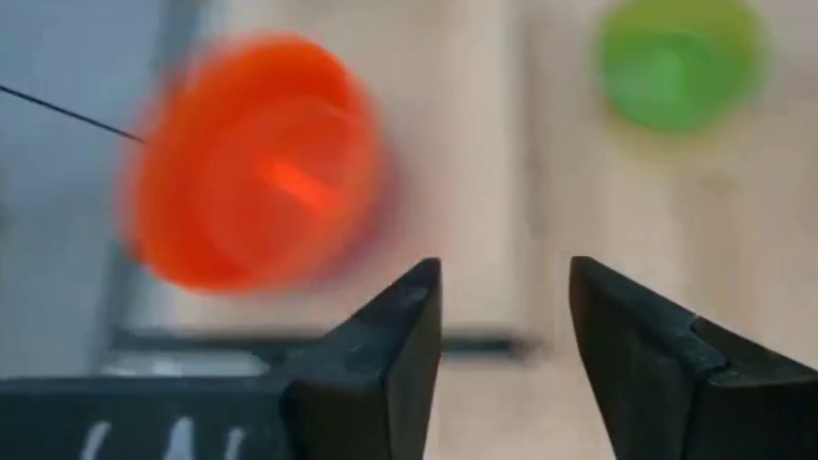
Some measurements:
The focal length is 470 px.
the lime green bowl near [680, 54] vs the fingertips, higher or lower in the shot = Higher
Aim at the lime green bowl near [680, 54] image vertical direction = Up
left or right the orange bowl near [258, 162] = Left
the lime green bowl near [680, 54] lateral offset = 0.162 m to the right
